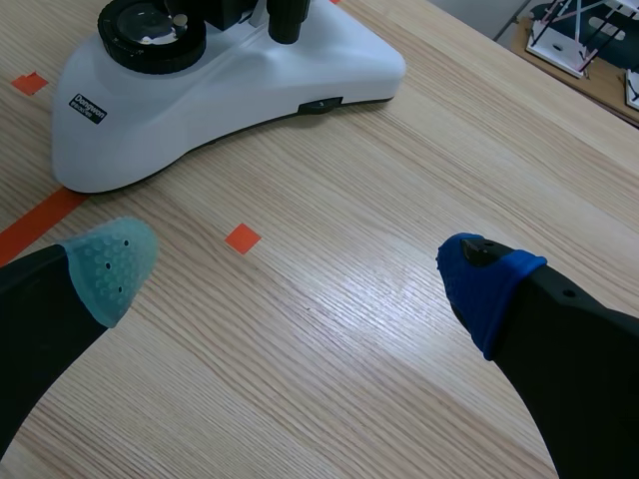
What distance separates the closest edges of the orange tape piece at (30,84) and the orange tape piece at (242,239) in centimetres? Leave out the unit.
19.4

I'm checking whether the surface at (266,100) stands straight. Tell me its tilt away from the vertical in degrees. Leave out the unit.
1

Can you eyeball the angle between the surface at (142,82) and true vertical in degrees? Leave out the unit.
61

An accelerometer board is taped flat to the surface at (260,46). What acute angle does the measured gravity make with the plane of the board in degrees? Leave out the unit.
62

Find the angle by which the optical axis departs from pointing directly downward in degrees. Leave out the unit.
27

